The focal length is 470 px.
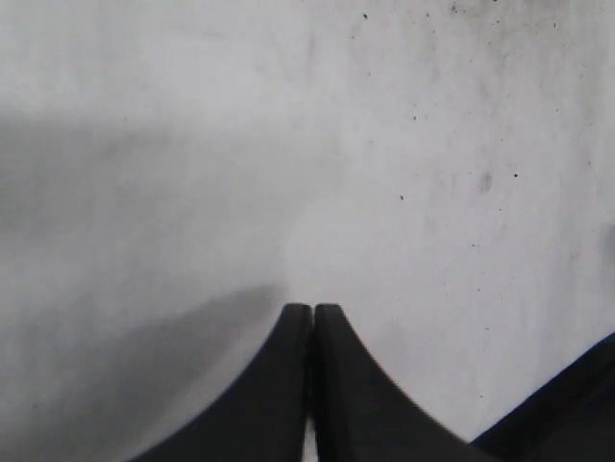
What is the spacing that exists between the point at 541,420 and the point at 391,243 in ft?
0.54

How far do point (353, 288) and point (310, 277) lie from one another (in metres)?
0.02

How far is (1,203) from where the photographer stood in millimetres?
97

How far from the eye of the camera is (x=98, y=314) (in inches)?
4.31

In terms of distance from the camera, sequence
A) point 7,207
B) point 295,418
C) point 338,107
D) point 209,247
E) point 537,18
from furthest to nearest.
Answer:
point 537,18
point 338,107
point 209,247
point 7,207
point 295,418

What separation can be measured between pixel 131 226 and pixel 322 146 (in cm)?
6.9

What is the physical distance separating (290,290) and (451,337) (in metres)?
0.10

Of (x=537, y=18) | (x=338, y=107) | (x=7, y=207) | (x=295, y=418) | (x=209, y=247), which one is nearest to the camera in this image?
(x=295, y=418)

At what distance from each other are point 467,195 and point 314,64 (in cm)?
10.6

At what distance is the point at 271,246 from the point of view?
0.14m

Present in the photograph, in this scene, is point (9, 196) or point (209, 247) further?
point (209, 247)

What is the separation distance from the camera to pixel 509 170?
25.2 centimetres

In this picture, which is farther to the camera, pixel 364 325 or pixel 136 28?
pixel 364 325

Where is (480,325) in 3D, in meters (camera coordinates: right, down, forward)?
(0.083, 0.055, 0.230)

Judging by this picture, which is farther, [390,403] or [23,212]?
[23,212]

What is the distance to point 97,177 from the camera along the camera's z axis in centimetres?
11.0

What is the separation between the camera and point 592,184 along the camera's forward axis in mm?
339

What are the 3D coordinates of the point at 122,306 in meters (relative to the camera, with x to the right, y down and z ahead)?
(-0.044, 0.023, 0.113)

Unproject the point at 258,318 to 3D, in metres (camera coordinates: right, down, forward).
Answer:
(-0.015, 0.032, 0.140)

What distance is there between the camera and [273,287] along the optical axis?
5.67 inches

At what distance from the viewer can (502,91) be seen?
24.7 cm

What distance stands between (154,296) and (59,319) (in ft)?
0.07

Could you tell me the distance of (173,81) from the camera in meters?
0.12
